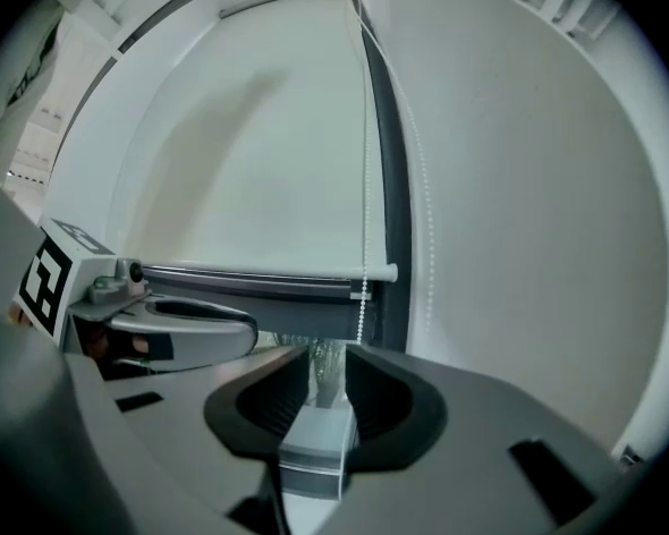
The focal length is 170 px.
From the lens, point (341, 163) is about 24 cm away.
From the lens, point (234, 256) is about 24 cm away.
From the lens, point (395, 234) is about 23 cm away.
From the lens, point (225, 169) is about 25 cm away.
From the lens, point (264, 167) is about 24 cm away.
